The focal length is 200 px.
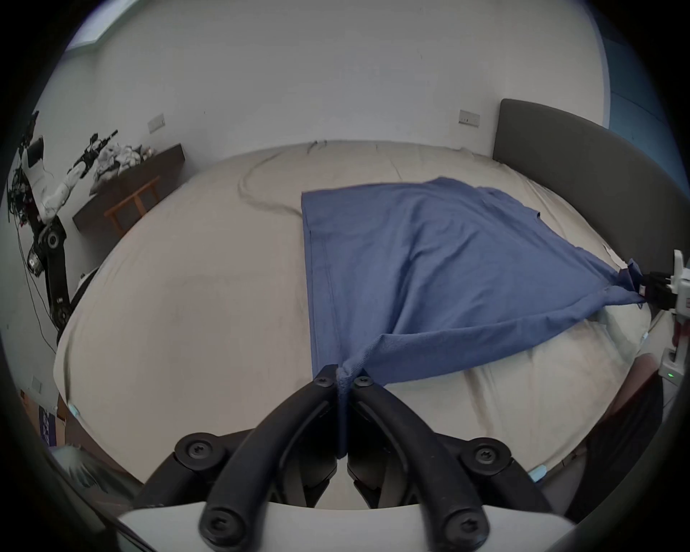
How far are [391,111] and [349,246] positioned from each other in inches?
46.88

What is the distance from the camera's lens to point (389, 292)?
243 mm

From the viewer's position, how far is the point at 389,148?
2.978 ft

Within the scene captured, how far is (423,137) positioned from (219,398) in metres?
1.528

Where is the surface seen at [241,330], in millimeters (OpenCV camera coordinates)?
(-126, 65, 223)

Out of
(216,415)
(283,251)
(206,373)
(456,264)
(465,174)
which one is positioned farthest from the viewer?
(465,174)

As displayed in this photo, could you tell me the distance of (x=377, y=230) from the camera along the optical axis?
0.343 metres

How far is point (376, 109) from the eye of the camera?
955mm

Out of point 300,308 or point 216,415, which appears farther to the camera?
point 300,308

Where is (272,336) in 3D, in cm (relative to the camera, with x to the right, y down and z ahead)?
(-8.3, 6.8, 21.8)

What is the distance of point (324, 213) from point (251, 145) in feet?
3.691

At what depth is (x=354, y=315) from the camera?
225mm

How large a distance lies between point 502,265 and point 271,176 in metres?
0.702

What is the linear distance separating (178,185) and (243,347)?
1688mm

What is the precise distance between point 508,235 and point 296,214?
461 mm

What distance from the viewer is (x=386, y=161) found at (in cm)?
71.2

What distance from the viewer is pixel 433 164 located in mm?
717

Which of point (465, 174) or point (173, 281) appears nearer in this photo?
point (173, 281)

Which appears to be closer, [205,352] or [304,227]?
[205,352]

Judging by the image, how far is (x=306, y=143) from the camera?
42.41 inches

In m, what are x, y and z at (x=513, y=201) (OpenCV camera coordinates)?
(0.509, -0.230, 0.457)

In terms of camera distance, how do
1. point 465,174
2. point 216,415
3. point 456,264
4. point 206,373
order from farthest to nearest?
point 465,174, point 456,264, point 206,373, point 216,415

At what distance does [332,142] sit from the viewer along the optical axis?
1056mm
